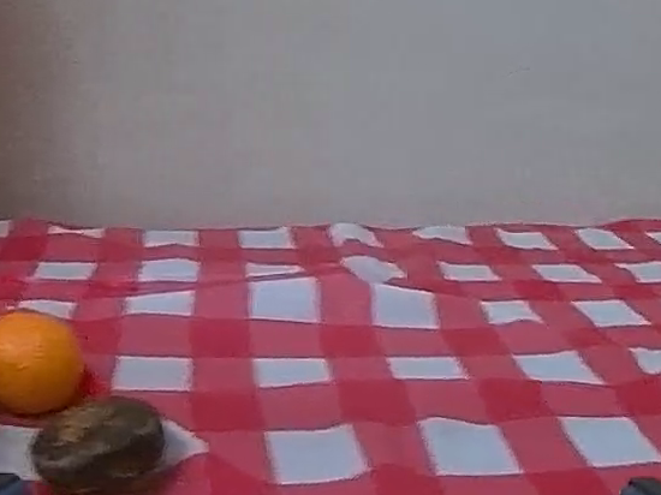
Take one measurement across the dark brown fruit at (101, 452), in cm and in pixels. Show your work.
True span ≈ 4.1 cm
Endpoints: (31, 452), (164, 452)
Span in pixels = 164 - 31 = 133 px
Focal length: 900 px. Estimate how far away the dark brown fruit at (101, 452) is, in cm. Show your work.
Depth = focal length * true span / span in pixels = 900 * 4.1 / 133 = 27.7 cm
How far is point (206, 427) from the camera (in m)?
0.317
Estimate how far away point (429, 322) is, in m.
0.417
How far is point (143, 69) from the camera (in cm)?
53.5
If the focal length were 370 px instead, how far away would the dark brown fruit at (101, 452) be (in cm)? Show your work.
Depth = focal length * true span / span in pixels = 370 * 4.1 / 133 = 11.4 cm
